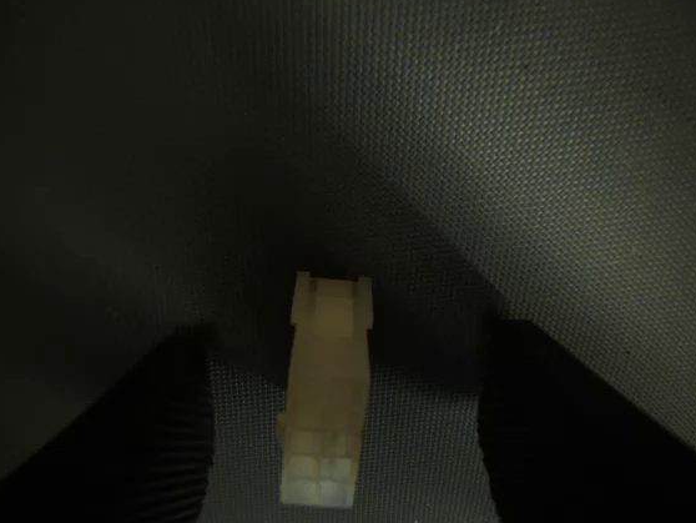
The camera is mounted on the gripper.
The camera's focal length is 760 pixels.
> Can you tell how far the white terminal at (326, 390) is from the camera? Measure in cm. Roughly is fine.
11 cm from the camera.
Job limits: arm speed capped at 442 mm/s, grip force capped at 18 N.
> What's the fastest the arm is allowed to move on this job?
442 mm/s
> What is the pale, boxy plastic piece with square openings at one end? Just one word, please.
Connector
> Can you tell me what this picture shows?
A small, pale plastic connector-like piece lies on a dark woven surface between two black gripper fingers in dim light.
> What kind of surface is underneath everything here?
It is a dark grey surface with a fine woven texture, like fabric.
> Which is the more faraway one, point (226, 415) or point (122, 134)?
Point (226, 415) is more distant.
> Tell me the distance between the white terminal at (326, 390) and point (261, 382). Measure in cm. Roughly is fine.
Around 3 cm, point to point.
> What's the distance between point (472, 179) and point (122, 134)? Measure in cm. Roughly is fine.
That's roughly 5 cm.
